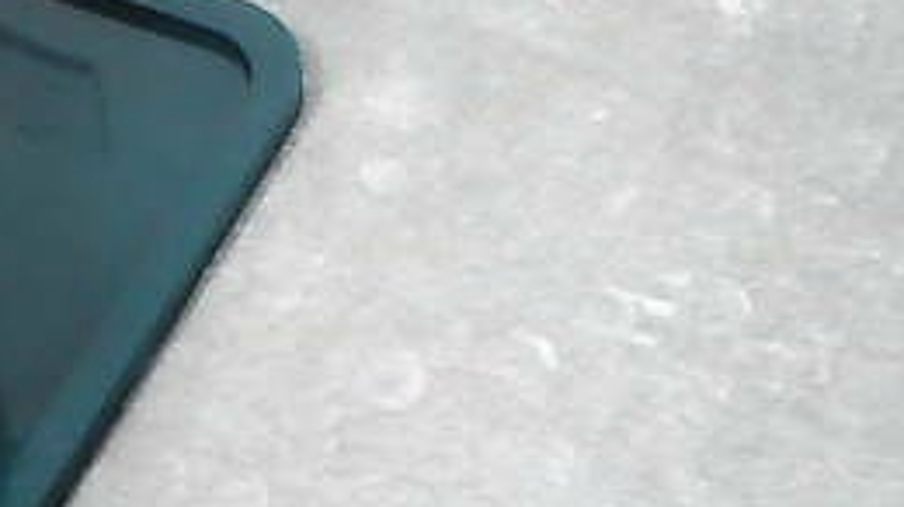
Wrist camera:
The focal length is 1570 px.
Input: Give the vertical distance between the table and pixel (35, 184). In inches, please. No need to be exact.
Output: 0 in
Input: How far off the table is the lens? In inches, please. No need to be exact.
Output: 10 in
